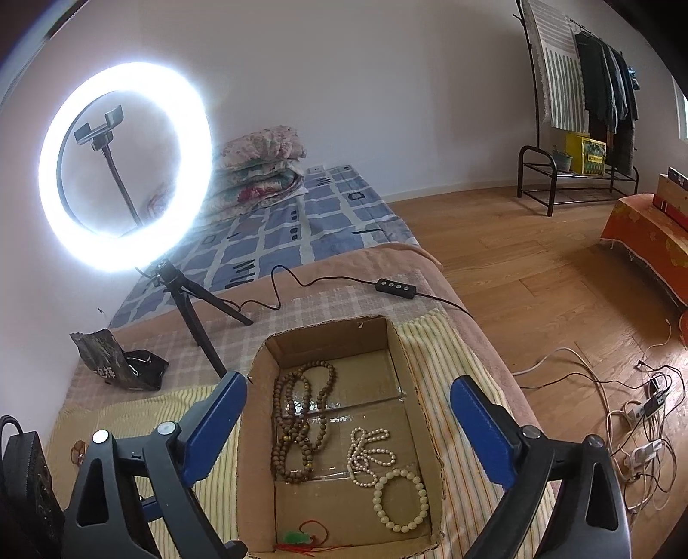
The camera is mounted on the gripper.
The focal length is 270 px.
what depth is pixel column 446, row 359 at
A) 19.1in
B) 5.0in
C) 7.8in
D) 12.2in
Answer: D
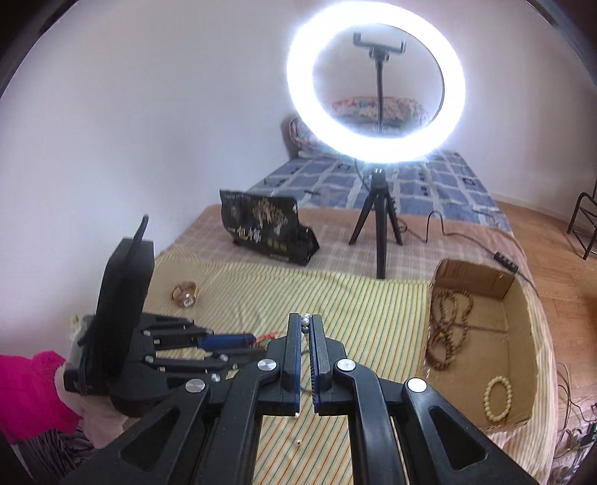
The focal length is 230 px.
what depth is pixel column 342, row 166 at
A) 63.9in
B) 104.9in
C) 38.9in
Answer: C
